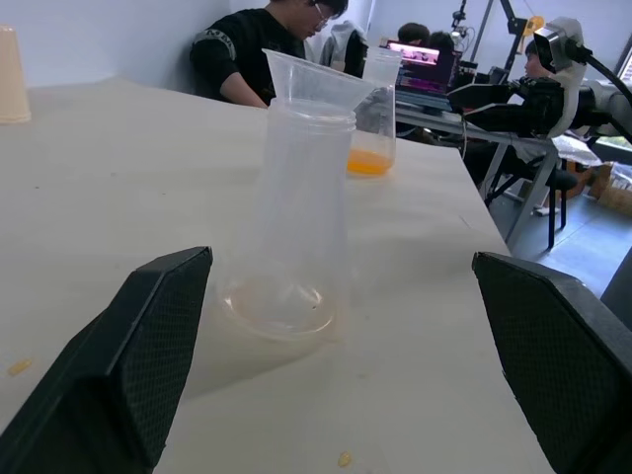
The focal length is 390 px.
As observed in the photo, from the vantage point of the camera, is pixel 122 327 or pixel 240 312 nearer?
pixel 122 327

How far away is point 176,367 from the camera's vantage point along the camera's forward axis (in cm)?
7.5

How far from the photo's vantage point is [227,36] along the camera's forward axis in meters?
1.04

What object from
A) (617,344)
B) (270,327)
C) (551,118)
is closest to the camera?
(617,344)

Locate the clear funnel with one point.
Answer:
(318, 84)

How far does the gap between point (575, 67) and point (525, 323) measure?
462 millimetres

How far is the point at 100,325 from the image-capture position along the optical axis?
0.204 ft

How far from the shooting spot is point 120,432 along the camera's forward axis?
6.1cm

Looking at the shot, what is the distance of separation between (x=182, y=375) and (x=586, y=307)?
0.08 m

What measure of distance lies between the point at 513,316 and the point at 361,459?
12.2 cm

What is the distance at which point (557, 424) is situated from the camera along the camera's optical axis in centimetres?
6.8

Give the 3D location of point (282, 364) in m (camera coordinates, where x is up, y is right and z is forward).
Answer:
(-0.070, -0.018, 0.214)

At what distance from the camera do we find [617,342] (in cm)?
6.1

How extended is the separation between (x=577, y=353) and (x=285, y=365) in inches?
6.67

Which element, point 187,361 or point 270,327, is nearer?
point 187,361

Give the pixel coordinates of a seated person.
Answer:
[259, 49]

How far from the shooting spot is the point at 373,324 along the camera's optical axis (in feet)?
0.85

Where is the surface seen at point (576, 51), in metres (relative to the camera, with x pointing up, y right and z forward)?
(0.195, 0.273, 0.402)

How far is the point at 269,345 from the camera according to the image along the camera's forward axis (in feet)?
0.73
